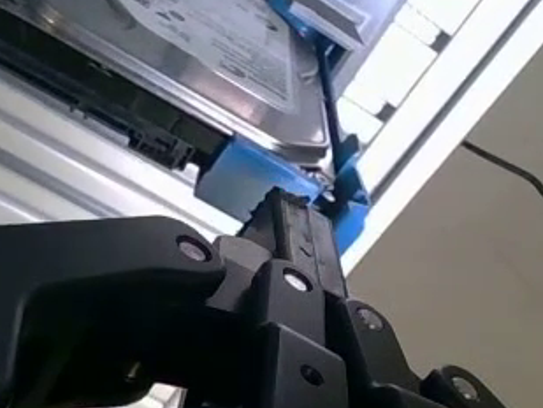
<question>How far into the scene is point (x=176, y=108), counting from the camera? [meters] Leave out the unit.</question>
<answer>0.17</answer>
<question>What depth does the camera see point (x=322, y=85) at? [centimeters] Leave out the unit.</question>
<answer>24</answer>
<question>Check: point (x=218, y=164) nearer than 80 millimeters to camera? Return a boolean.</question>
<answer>false</answer>
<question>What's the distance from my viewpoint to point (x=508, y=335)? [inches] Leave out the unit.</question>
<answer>58</answer>
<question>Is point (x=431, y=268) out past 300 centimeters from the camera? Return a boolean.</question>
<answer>false</answer>
